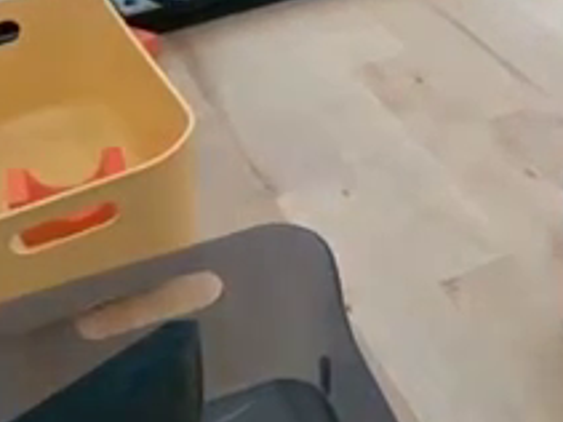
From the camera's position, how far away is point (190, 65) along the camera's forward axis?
582 millimetres

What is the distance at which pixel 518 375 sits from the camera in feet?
1.20

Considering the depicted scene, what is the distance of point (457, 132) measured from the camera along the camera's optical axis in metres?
0.50

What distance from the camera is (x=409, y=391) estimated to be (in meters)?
0.37

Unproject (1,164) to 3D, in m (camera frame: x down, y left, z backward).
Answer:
(-0.027, 0.160, -0.503)

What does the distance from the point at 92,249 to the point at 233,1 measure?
29.4 cm

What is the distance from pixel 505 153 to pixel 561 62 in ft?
0.35

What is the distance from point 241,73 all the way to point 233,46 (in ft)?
0.12

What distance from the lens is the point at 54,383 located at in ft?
1.09

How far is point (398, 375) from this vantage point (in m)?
0.37

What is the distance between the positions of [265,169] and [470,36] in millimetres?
189

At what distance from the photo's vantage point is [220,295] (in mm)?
341

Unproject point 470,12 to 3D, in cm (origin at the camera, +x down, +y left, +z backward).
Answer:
(-14.0, -13.4, -60.3)

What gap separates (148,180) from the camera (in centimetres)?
37.5

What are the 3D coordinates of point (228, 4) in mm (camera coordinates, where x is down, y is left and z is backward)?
(-148, 37, -622)

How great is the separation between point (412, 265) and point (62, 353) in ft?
0.57

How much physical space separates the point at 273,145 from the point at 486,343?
185 millimetres

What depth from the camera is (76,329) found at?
0.33 metres
